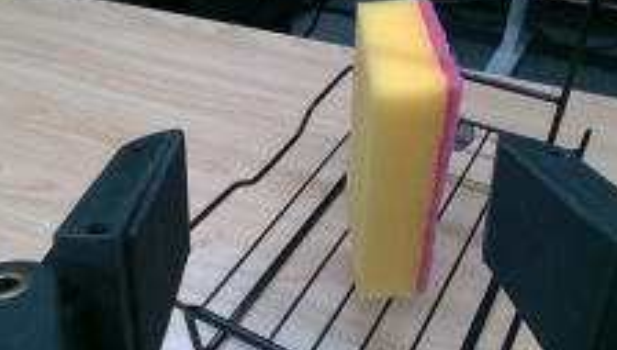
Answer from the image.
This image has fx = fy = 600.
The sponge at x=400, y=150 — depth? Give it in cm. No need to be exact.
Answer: 21 centimeters.
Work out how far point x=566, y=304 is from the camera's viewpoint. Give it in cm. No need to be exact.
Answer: The depth is 8 centimeters.
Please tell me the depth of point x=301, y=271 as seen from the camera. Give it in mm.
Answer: About 322 millimeters from the camera.
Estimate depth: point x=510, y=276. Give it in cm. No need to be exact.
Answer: Somewhere near 10 centimeters.
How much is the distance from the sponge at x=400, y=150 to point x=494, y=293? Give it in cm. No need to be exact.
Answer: I get 13 centimeters.
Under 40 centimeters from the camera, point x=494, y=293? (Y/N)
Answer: Y
